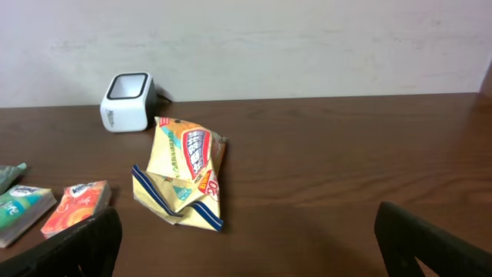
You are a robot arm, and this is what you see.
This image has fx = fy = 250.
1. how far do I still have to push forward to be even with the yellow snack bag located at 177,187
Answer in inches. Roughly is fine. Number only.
7
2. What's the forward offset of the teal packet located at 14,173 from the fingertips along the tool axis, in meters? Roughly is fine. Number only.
0.25
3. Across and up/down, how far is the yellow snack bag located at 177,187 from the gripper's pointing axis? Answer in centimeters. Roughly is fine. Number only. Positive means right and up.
[-8, -10]
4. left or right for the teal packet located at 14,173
left
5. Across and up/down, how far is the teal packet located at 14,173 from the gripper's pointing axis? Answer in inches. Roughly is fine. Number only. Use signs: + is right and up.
[-14, -5]
